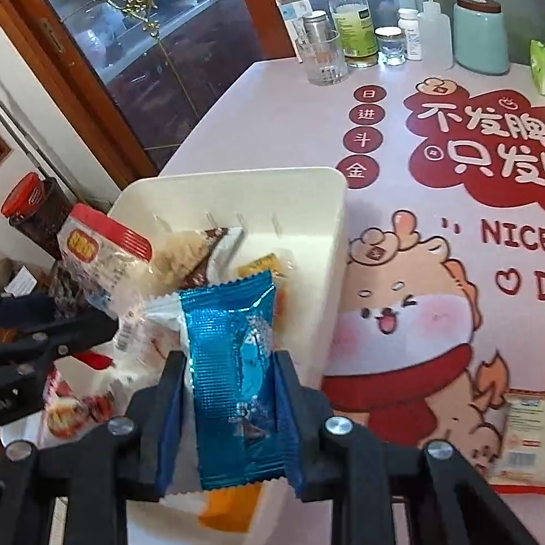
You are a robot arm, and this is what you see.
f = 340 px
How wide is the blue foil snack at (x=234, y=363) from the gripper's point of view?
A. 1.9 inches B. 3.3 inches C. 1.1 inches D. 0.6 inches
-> C
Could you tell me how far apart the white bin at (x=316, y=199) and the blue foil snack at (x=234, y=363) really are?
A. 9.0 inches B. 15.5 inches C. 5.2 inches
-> A
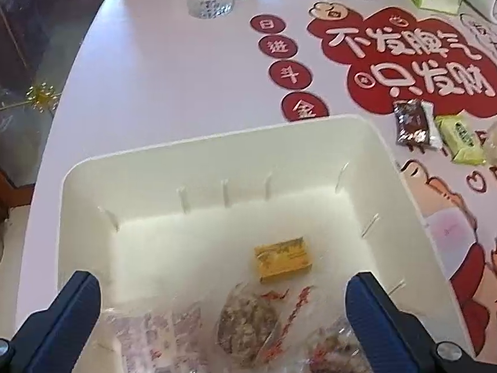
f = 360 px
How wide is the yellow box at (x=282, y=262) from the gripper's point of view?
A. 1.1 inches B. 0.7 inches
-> A
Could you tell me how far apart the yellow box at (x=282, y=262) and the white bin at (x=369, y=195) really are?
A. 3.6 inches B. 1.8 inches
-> A
